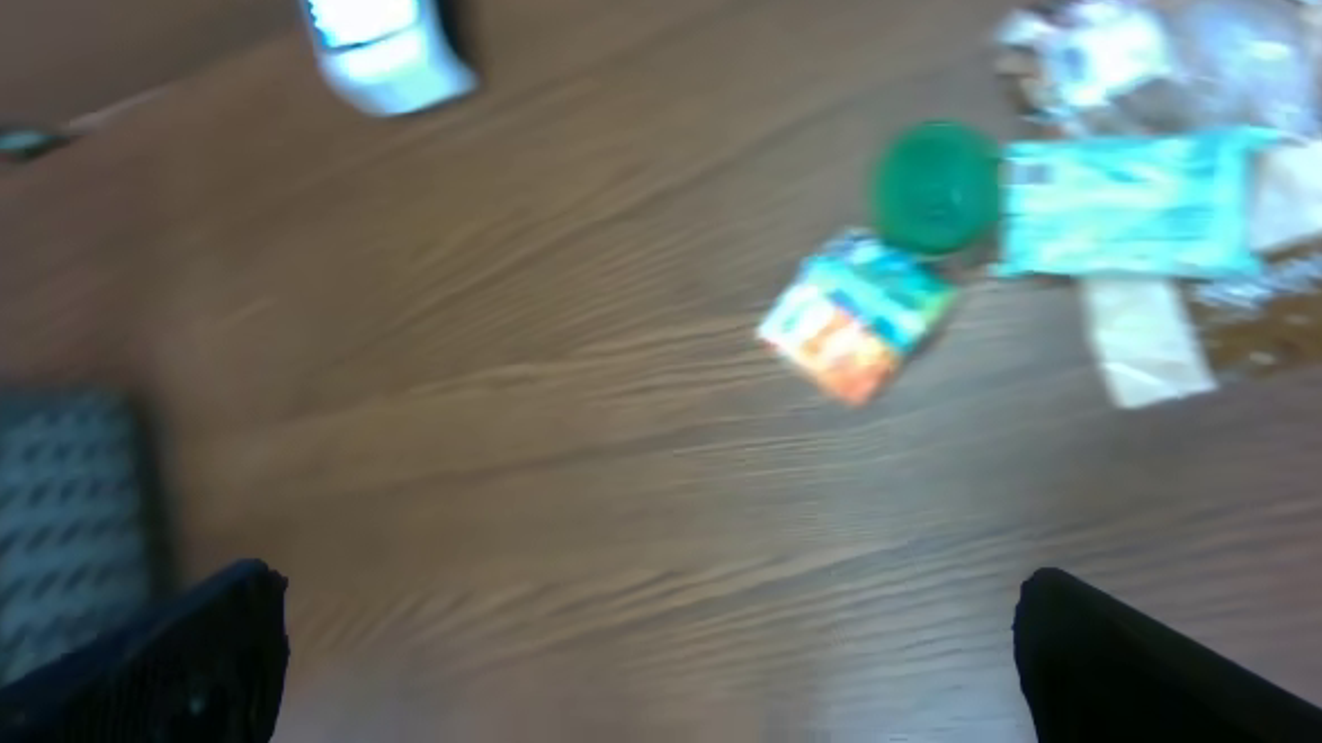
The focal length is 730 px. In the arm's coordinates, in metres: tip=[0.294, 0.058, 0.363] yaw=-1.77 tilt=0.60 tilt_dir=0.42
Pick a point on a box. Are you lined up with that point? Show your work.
Box: at (856, 320)
Going straight down, the gripper lands at: (897, 419)
Error right in the image ≈ -0.020 m
Error up in the image ≈ 0.059 m
Image right, in the arm's axes = (cos(yaw), sin(yaw)) = (cos(-1.77), sin(-1.77)) = (-0.198, -0.980)
Image up, in the arm's axes = (-sin(yaw), cos(yaw)) = (0.980, -0.198)
Move = error right × image right + error up × image up = -0.020 × (-0.198, -0.980) + 0.059 × (0.980, -0.198) = (0.062, 0.008) m
Target = tip + move = (0.294, 0.058) + (0.062, 0.008) = (0.356, 0.066) m
Distance to move = √(0.062² + 0.008²) = 0.063 m
Lined up (within 0.02 m)? 0.063 ≥ 0.02, so no
